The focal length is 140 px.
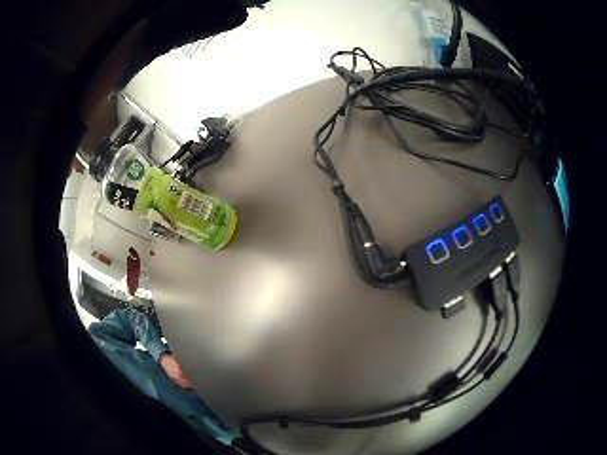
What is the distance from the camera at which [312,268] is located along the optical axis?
10.9cm

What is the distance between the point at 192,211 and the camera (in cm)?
12.2

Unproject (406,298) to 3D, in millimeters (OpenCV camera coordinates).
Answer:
(62, 50, 71)

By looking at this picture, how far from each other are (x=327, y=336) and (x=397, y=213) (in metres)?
0.10

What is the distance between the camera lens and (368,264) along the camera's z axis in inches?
3.36

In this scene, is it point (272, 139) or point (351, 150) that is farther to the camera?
point (272, 139)

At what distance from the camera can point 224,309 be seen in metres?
0.13

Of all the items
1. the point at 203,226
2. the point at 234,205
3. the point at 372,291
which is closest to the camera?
the point at 372,291

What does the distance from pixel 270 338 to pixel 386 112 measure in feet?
0.84

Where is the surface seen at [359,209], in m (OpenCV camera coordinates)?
(0.039, -0.007, 0.104)

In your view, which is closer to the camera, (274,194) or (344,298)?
(344,298)

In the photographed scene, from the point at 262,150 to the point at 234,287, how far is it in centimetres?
21.0

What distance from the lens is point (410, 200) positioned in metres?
0.09

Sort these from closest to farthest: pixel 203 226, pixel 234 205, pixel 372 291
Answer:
1. pixel 372 291
2. pixel 203 226
3. pixel 234 205

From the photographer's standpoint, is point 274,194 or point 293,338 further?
point 274,194

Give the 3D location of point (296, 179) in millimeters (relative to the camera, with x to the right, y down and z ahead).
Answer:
(-13, -45, 156)

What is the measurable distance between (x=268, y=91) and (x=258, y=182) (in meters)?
0.37

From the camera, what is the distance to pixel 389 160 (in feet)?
0.37

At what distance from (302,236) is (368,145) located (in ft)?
0.37

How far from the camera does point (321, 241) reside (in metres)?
0.11

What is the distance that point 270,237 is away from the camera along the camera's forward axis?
140 millimetres

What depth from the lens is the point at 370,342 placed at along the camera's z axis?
69 mm
